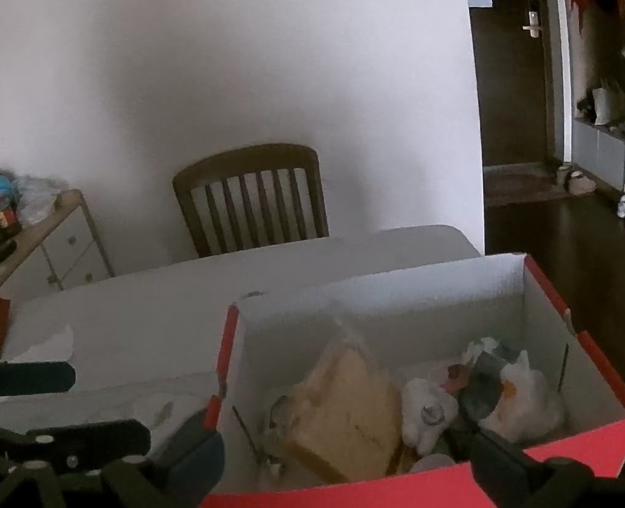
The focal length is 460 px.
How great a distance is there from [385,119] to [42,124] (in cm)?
107.5

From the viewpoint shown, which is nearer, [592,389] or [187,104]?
[592,389]

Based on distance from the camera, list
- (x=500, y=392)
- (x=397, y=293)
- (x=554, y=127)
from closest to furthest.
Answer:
1. (x=500, y=392)
2. (x=397, y=293)
3. (x=554, y=127)

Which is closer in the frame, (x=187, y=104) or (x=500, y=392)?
(x=500, y=392)

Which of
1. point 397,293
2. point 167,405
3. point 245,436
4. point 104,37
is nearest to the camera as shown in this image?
point 245,436

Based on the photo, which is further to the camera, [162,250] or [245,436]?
[162,250]

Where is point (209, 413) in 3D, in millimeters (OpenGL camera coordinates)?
(-72, -106, -295)

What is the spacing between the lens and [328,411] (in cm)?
31.2

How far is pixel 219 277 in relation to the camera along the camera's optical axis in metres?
0.69

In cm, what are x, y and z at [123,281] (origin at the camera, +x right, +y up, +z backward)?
(-33.3, -3.9, -76.4)

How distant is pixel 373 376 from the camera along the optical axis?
33.6 cm

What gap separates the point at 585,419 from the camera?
11.03 inches

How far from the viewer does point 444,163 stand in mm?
1380

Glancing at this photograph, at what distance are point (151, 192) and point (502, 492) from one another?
1.43m

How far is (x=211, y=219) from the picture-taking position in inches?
55.47

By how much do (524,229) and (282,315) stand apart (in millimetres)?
2123

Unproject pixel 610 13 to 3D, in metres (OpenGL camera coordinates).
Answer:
(1.695, 1.536, -2.048)

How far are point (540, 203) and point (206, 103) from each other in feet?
6.53

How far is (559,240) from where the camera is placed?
2.05 m

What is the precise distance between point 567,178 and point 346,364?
106.56 inches

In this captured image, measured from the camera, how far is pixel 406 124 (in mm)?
1325

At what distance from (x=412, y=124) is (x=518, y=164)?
1939 millimetres

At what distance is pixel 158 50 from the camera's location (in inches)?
46.99
